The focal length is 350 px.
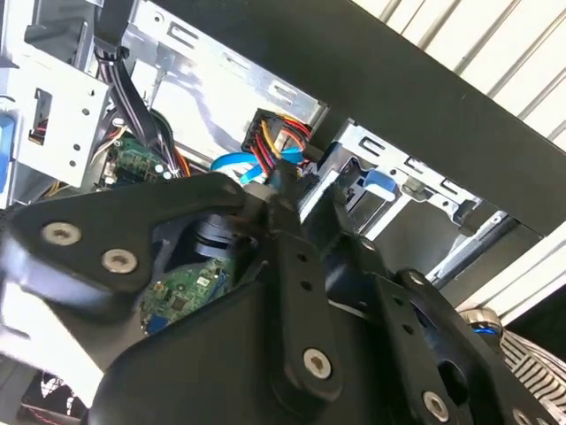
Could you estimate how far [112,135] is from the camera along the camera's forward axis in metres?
0.301

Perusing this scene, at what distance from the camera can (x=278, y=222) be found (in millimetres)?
109

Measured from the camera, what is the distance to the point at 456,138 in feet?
0.493

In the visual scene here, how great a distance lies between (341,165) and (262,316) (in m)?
0.128

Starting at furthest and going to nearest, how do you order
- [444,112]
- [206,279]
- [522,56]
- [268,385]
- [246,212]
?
[206,279] > [522,56] > [444,112] > [246,212] > [268,385]

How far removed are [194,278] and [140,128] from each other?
248mm

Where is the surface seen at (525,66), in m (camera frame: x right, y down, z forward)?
(0.212, -0.124, 0.301)

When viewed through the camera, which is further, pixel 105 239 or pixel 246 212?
pixel 246 212

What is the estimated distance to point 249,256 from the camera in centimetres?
11.2

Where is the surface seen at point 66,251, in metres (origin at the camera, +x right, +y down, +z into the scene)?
(-0.041, 0.008, 0.067)

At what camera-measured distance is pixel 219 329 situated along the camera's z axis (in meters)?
0.072

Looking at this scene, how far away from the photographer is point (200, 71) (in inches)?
11.99

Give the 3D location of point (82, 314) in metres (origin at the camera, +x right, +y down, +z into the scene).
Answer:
(-0.038, 0.020, 0.067)

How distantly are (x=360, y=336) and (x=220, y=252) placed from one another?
0.048 m

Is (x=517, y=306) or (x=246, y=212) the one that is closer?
(x=246, y=212)

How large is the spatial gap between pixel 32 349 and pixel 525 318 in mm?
585

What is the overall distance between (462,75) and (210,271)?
1.070 ft

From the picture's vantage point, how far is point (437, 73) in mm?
136

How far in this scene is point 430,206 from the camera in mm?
253

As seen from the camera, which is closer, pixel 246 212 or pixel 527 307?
pixel 246 212

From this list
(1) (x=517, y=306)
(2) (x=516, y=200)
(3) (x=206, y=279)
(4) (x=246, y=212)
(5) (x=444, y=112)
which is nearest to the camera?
(4) (x=246, y=212)

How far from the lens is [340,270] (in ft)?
0.404

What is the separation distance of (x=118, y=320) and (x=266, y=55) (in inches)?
4.25
